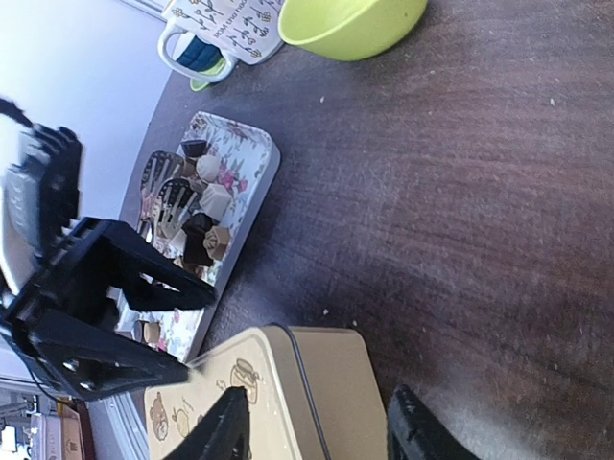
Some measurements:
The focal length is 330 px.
which is nearer, point (99,118) or the tin located at (297,383)
Use a full sentence.
=> Out of point (99,118) and the tin located at (297,383), closest to the camera is the tin located at (297,383).
How far back from the lens is point (490,338)? Measure in centimetres. Use a full sentence.
=> As far as I can tell, point (490,338) is 11.6 cm from the camera.
Depth-wise, which is further back, point (100,91) or point (240,63)? Use a full sentence.
=> Of the two, point (100,91) and point (240,63), the farther is point (100,91).
depth check: point (328,337) vs point (265,24), which is farther
Use a full sentence.
=> Between point (328,337) and point (265,24), the one lying at greater depth is point (265,24).
